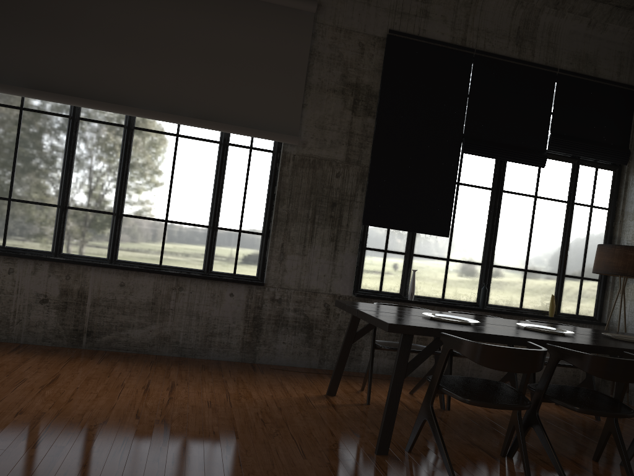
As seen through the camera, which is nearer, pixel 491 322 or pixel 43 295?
pixel 491 322

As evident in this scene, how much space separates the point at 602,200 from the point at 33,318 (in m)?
7.67

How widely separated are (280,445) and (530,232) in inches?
202

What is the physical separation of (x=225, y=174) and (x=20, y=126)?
2.33 meters

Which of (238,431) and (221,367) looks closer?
(238,431)

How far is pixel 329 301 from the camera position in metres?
6.97

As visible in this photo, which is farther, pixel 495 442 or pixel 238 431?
pixel 495 442

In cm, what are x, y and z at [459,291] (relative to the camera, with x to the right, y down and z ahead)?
(193, 49, 746)

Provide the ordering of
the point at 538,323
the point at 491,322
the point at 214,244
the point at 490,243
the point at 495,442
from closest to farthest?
the point at 495,442
the point at 491,322
the point at 538,323
the point at 214,244
the point at 490,243

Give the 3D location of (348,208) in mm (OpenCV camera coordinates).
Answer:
(398, -599, 6979)

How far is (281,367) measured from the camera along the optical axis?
6774mm

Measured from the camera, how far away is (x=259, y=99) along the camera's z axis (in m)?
6.65

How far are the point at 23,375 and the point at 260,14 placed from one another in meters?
4.74

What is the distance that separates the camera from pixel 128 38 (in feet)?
20.7

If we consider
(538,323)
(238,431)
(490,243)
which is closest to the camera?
(238,431)

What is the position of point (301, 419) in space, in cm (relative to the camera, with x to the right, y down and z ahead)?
(-13, 143, 477)

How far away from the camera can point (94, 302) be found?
20.8 ft

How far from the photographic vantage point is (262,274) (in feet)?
22.4

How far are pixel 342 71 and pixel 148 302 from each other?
371 cm

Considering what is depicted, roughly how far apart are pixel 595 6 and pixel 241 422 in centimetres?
706

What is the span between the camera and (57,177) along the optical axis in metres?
6.32

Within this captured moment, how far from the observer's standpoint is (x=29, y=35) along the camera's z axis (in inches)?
239

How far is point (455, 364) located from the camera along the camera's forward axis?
7373 millimetres
